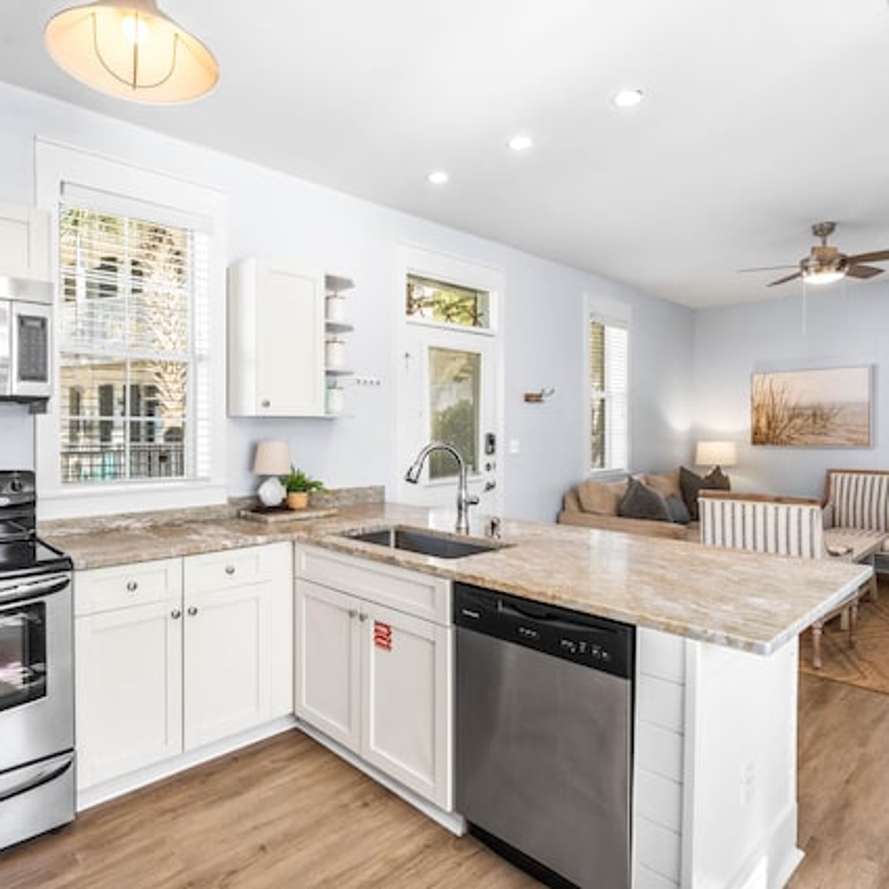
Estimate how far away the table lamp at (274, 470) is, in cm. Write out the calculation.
Edge pixels: (271, 440), (271, 507)
Actual span ≈ 34.0 cm
Span in the image = 507 - 440 = 67 px
Focal length ≈ 640 px
Distance from the camera = focal length × actual span / span in the image = 640 × 34.0 / 67 = 324.8 cm
